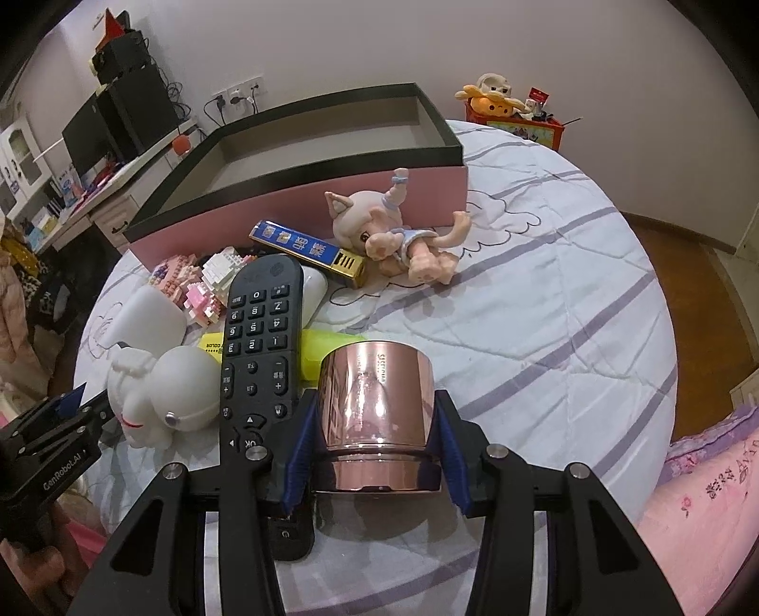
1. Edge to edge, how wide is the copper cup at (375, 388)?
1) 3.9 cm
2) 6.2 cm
1)
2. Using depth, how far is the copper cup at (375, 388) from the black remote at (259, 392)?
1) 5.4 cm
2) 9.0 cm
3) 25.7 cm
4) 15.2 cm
1)
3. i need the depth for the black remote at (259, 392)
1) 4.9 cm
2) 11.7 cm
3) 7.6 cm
2)
